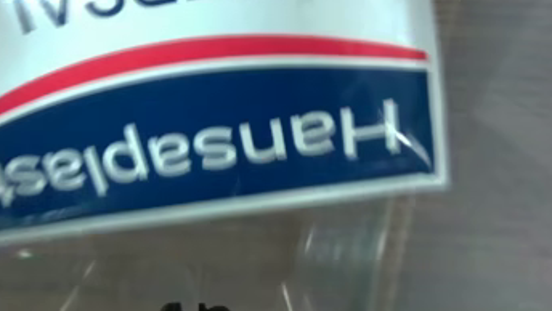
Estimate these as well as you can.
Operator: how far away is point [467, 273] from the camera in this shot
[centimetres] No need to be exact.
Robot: Close to 14 cm.
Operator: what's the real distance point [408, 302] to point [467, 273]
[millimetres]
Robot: roughly 16 mm
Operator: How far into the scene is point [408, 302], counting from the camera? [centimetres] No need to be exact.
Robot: Its depth is about 14 cm.
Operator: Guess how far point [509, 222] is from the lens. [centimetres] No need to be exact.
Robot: 13 cm.
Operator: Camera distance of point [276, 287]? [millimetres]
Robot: The camera is 139 mm from point [276, 287].
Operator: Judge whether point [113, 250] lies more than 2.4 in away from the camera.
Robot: yes
